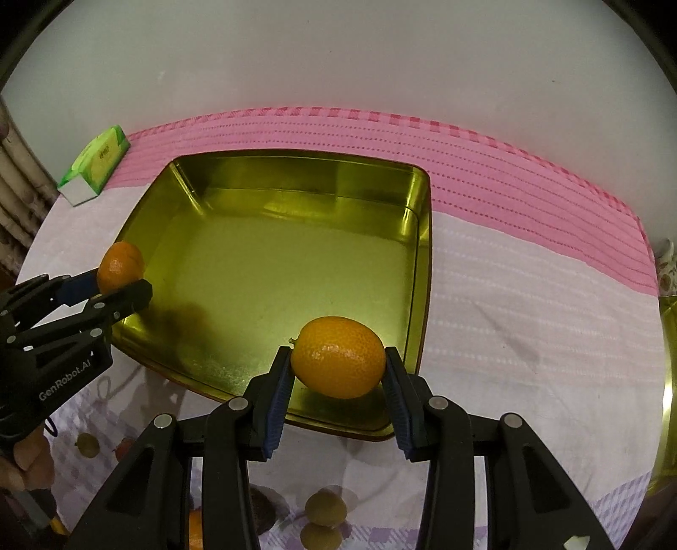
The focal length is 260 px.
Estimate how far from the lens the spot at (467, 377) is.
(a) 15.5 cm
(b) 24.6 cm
(a) 15.5 cm
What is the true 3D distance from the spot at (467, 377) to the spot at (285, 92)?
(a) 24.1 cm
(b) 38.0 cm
(b) 38.0 cm
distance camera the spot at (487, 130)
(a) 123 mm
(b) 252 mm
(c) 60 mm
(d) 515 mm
(b) 252 mm
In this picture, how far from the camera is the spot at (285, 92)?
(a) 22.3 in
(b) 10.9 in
(b) 10.9 in
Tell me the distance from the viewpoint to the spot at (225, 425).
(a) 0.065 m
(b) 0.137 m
(a) 0.065 m
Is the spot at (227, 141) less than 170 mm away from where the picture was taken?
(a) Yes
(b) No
(b) No
